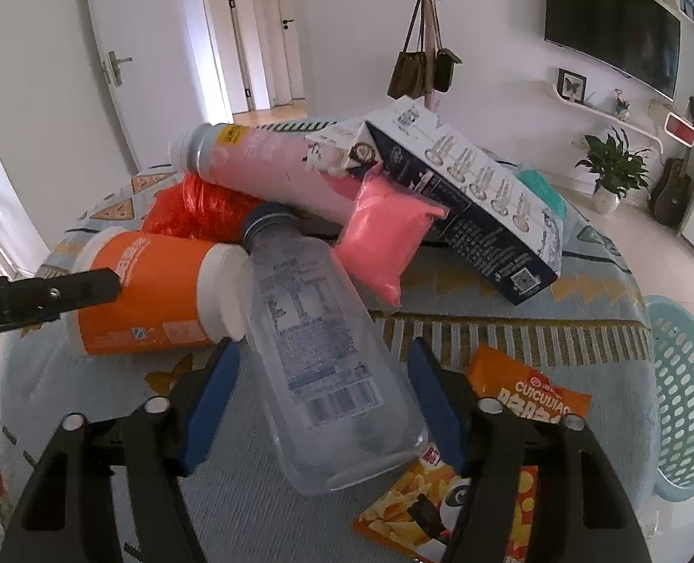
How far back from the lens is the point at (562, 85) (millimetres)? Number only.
1126
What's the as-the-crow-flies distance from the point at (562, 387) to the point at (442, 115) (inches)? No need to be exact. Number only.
68
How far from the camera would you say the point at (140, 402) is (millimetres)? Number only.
137
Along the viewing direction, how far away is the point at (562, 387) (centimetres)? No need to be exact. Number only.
13
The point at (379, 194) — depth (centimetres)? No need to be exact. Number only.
14
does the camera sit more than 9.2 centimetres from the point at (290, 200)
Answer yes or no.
yes
